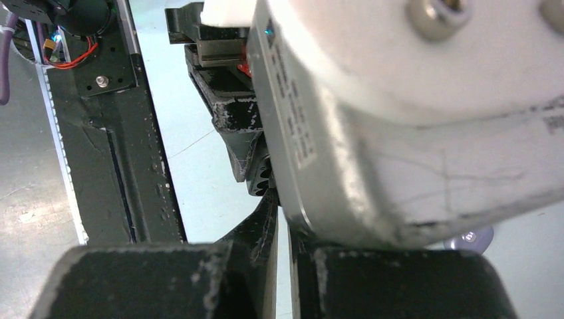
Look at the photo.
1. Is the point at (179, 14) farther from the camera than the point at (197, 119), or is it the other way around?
the point at (197, 119)
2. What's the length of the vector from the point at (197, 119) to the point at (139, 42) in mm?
about 125 millimeters
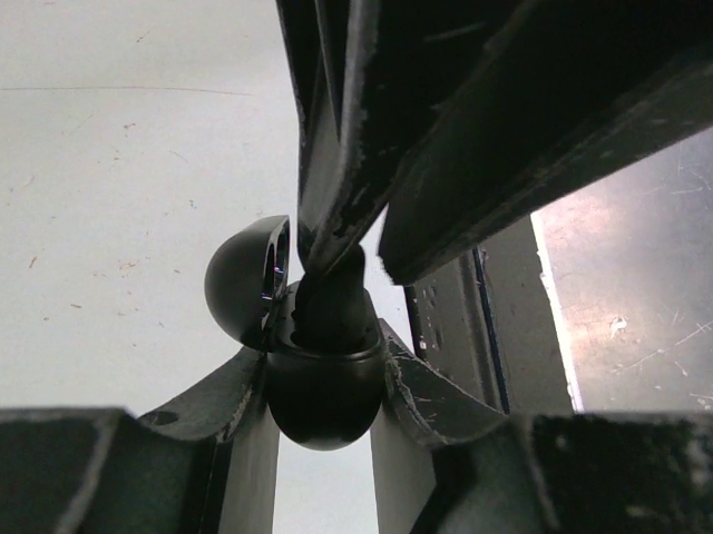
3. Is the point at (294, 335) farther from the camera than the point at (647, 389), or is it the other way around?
the point at (647, 389)
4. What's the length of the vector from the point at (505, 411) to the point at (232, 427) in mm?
about 327 millimeters
